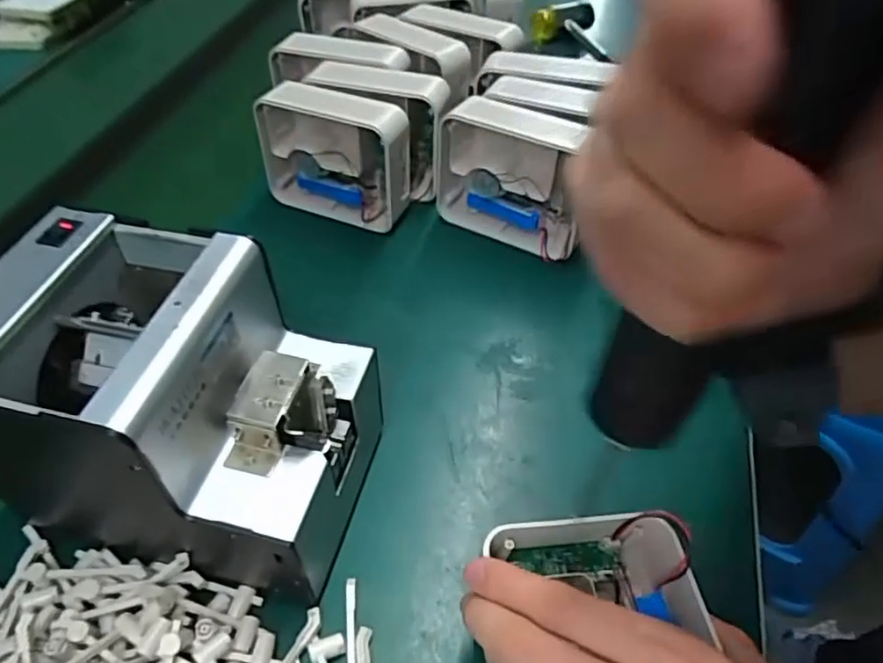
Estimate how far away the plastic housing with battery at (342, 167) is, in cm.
52.7
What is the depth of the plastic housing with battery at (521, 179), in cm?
50.3
